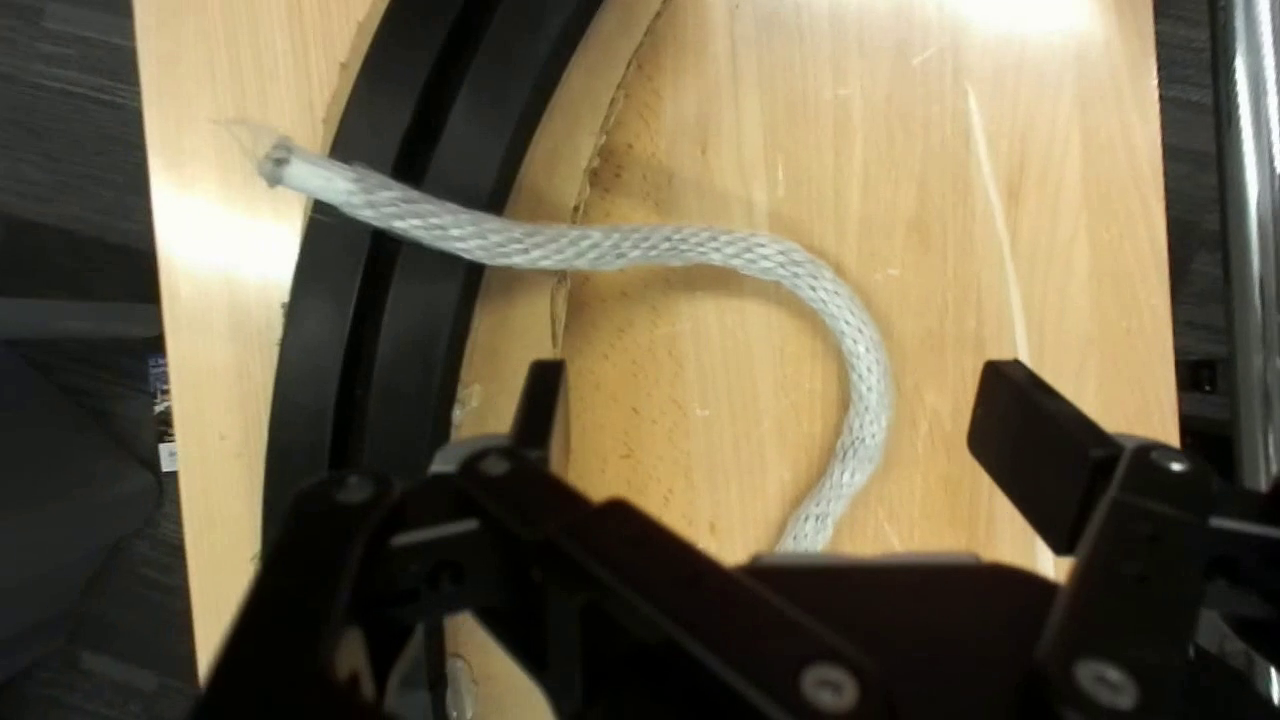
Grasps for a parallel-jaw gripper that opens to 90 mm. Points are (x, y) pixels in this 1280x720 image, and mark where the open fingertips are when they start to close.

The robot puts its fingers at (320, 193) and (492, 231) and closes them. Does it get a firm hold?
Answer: No

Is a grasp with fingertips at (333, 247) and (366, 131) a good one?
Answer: Yes

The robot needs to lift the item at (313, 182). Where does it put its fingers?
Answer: [[384, 261], [420, 157]]

